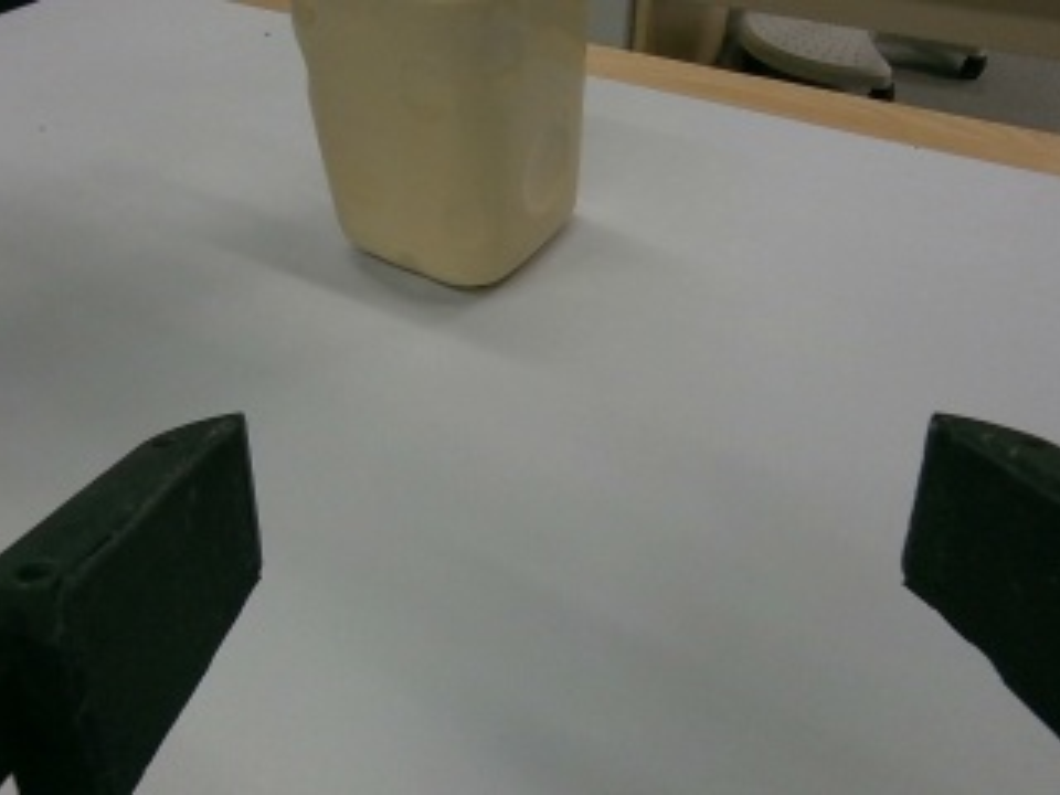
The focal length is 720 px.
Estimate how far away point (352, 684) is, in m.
0.174
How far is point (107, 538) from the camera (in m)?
0.064
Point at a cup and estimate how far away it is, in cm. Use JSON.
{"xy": [448, 127], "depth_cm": 22.4}
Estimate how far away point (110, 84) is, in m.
0.429
